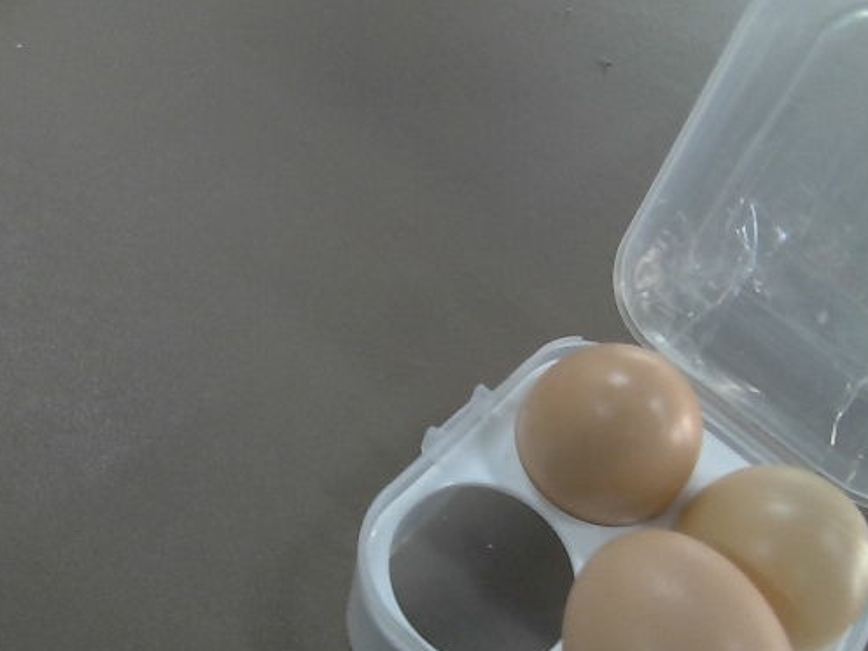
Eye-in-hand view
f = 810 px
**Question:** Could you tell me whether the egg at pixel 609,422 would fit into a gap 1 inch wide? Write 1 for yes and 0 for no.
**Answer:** 0

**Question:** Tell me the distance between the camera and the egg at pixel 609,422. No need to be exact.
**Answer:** Roughly 7 inches.

